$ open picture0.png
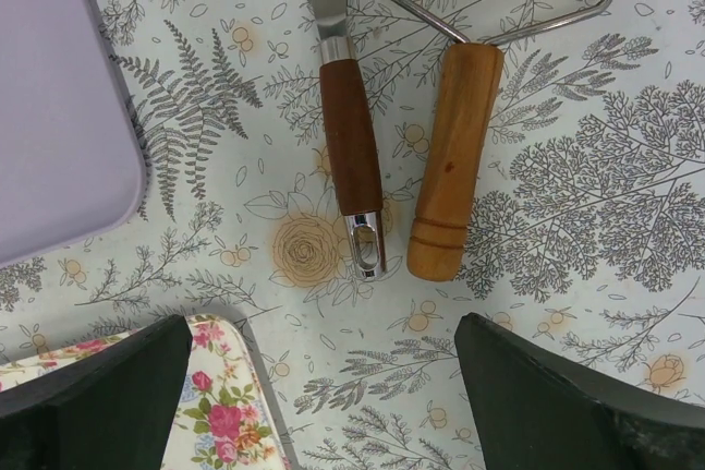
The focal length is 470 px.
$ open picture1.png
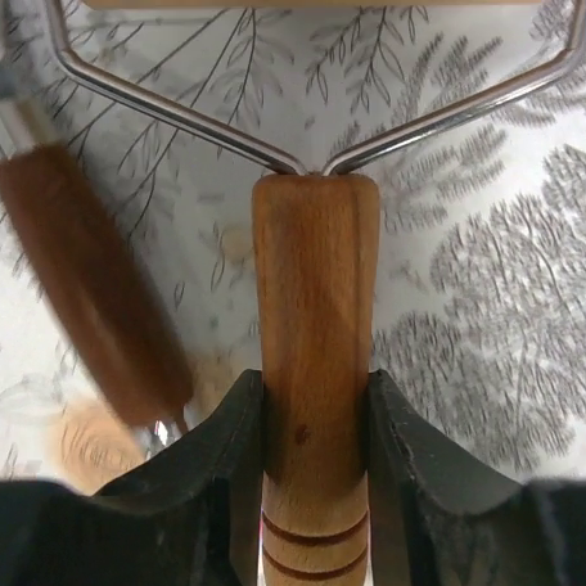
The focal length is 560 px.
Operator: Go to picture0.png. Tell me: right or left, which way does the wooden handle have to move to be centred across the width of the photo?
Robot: Left.
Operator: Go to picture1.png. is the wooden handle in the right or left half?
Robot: Left.
